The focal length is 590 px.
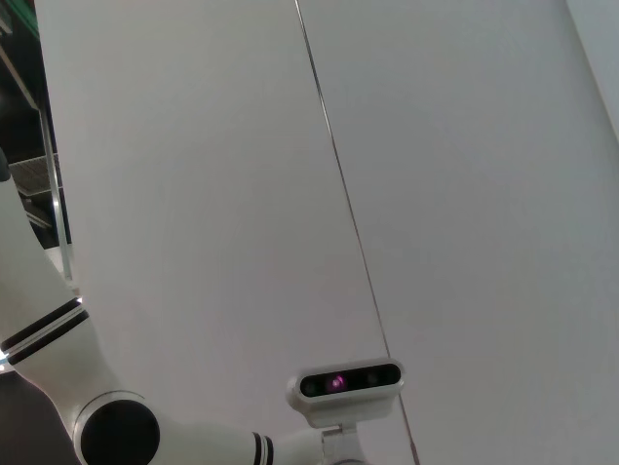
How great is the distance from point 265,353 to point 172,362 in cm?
12.8

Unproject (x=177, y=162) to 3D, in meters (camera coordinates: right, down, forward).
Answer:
(-0.187, -0.100, 0.845)

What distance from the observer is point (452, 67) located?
0.825 meters

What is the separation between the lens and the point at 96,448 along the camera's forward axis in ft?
1.434

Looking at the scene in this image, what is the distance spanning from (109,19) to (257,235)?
391 millimetres

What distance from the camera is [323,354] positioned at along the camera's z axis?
0.797 metres

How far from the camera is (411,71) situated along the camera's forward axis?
83.0cm

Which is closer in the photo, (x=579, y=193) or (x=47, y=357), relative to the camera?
(x=47, y=357)

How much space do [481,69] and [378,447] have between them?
0.531 metres

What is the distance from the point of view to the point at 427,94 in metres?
0.825

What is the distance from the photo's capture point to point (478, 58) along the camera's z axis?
823mm

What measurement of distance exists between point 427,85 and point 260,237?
0.315 m

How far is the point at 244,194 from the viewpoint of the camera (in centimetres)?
83.3

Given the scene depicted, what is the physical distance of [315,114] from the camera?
0.837 metres

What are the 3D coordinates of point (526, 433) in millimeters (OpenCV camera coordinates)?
(281, 260, 766)

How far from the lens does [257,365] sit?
0.801 m

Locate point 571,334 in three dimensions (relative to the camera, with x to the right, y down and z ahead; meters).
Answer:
(0.343, 0.134, 0.775)

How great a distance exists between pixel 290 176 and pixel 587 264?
1.358ft

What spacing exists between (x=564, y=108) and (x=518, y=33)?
12.3 centimetres

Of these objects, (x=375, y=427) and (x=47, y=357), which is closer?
(x=47, y=357)
